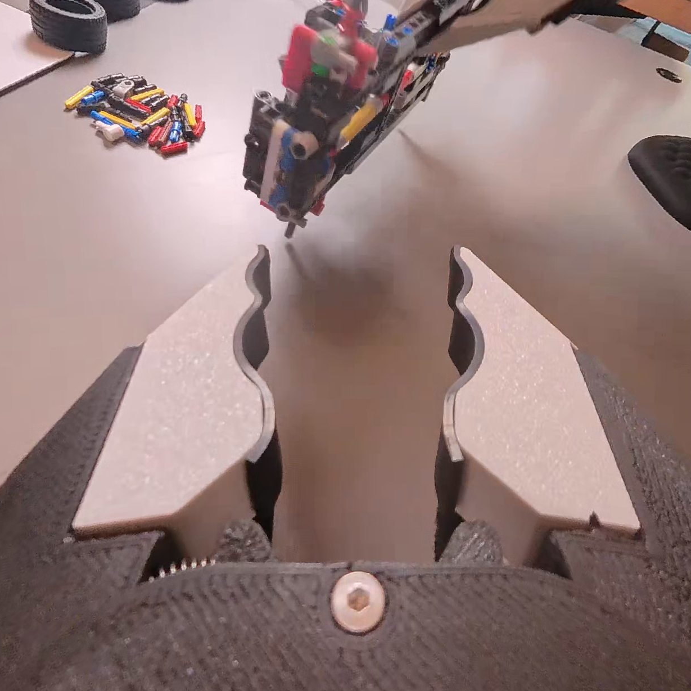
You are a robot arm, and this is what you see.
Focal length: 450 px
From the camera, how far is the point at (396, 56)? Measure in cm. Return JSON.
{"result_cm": 17.6}
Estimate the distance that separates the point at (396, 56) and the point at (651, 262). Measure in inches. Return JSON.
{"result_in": 9.7}
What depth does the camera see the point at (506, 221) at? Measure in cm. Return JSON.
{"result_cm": 29.9}
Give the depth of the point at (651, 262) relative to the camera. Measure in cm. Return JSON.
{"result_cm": 30.9}
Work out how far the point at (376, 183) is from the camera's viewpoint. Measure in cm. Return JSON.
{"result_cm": 29.1}
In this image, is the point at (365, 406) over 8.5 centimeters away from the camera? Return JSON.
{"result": true}
